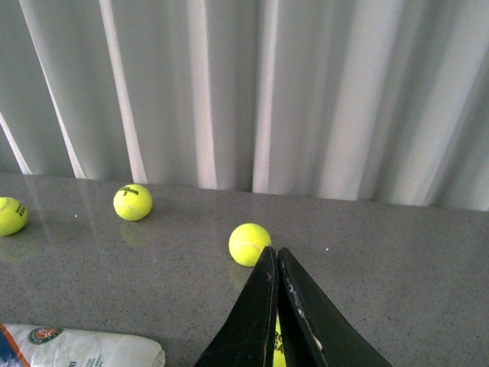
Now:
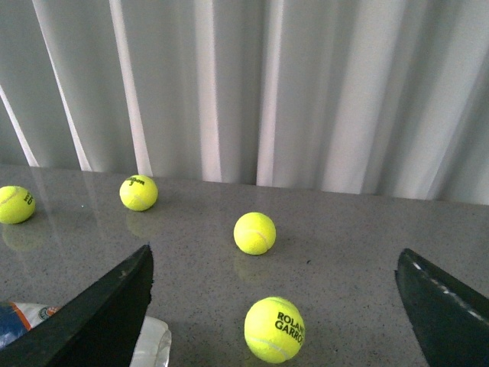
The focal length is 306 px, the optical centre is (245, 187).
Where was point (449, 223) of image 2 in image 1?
[446, 230]
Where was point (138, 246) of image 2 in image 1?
[132, 258]
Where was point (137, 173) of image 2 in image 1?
[131, 180]
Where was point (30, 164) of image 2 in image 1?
[23, 172]
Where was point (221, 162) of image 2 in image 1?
[217, 169]
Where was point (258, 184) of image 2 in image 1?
[254, 191]
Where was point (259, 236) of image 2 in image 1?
[254, 249]
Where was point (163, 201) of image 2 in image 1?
[158, 210]
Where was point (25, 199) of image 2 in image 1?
[17, 211]
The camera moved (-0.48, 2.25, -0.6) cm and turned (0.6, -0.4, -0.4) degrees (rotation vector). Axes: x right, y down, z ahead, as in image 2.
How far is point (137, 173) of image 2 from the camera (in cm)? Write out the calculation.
In image 1: (131, 180)
Lens distortion: small
Corrected for the turn = (131, 180) rotated by (-0.6, 0.4, 0.4) degrees = (133, 182)
Disparity in y = 182 − 173 = 9 px, too small to triangulate
Depth by eye ≈ 75.4 cm
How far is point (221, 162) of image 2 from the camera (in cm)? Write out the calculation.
In image 1: (217, 169)
Lens distortion: small
Corrected for the turn = (217, 169) rotated by (-0.6, 0.4, 0.4) degrees = (219, 172)
Disparity in y = 172 − 162 = 10 px
Pixels from centre = 172 − 187 = -15 px
Depth = (focal length × move down − pixels from centre × move ahead) ÷ disparity = (306 × 2.25 − (-15) × (-0.6)) ÷ 10 = (688.5 − 9) ÷ 10 = 679.5 ÷ 10 = 68.0 cm
